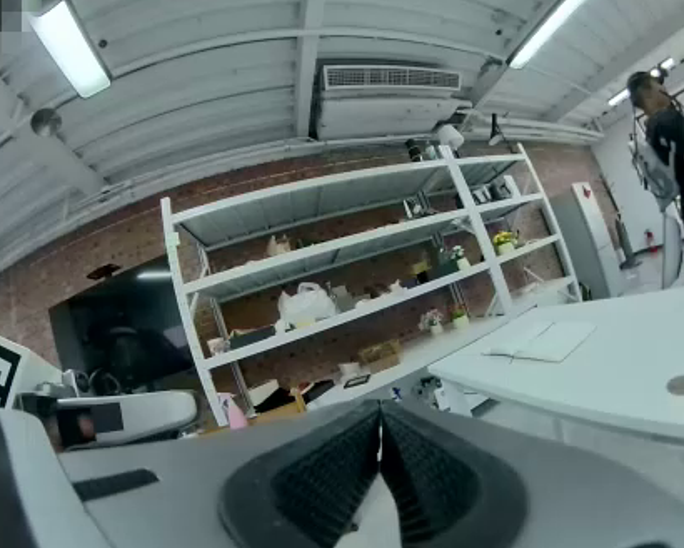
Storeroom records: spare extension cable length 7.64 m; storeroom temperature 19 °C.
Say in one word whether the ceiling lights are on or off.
On
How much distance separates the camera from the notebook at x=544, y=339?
About 0.6 m.
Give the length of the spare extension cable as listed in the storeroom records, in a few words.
7.64 m
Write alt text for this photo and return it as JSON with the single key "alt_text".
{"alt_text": "Tilted wide-angle view from a gripper of a room with white shelves against a brick wall, a white table and a person at the right edge."}
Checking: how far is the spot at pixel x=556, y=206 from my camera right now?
About 2.4 m.
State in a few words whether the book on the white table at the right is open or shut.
It's lying open
